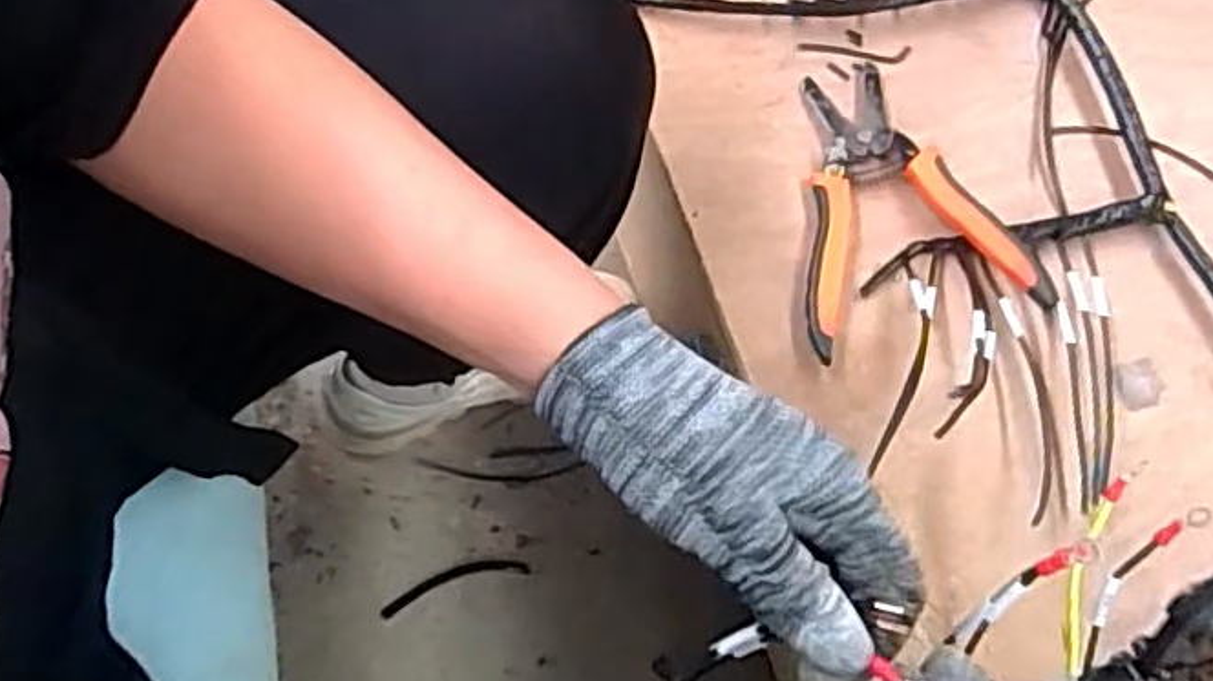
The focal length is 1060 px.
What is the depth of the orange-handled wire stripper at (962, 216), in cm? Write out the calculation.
Edges: (817, 80), (819, 362)
True size ~ 14.9 cm
Size in the image = sqrt((819 - 817)**2 + (362 - 80)**2) = 282 px
Distance = focal length * true size / size in the image = 1060 * 14.9 / 282 = 56.0 cm
